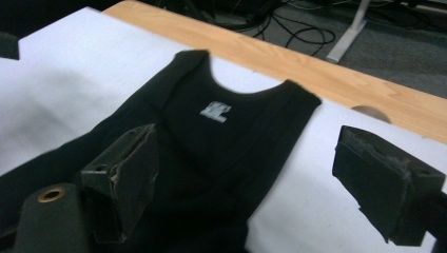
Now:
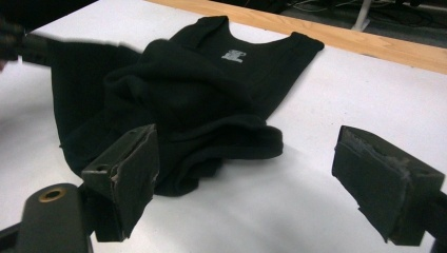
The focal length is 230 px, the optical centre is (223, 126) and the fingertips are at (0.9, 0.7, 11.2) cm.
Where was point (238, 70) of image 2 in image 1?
[220, 134]
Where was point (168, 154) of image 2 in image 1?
out of view
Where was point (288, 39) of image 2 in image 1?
[280, 89]
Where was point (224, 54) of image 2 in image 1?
[203, 108]
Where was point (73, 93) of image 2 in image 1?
out of view
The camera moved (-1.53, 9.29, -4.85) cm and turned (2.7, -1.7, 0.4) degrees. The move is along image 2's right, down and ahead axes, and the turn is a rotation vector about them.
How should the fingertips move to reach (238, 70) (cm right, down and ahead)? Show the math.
Same point in image 1: (220, 134)
Lens distortion: small
Corrected for the turn = (220, 134) rotated by (-2.7, 1.7, -0.4) degrees = (227, 145)
Disparity in y = 145 - 70 = 75 px
Pixels from centre = 145 - 126 = 19 px
Depth = (focal length * move down - pixels from centre * move ahead) / disparity = (230 * 9.29 - 19 * (-4.85)) / 75 = (2136.7 - (-92.15)) / 75 = 2228.85 / 75 = 29.7 cm
Right of the camera = (x - centre x) * depth / focal length = (238 - 223) * 29.7 / 230 = 1.9 cm
Down from the camera = (y - centre y) * depth / focal length = (70 - 126) * 29.7 / 230 = -7.2 cm
Offset = (right, down, depth) - fingertips = (1.9, -7.2, 29.7) - (0.9, 0.7, 11.2) = (1.0, -7.9, 18.5) cm
Between the fingers? no
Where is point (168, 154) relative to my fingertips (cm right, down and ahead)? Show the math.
Same point in image 1: out of view, so can't triangulate
Depth by eye ≈ 18.0 cm
Right of the camera = (x - centre x) * depth / focal length = (168 - 223) * 18.0 / 230 = -4.3 cm
Down from the camera = (y - centre y) * depth / focal length = (154 - 126) * 18.0 / 230 = 2.2 cm
Offset = (right, down, depth) - fingertips = (-4.3, 2.2, 18.0) - (0.9, 0.7, 11.2) = (-5.2, 1.5, 6.8) cm
Between the fingers? no
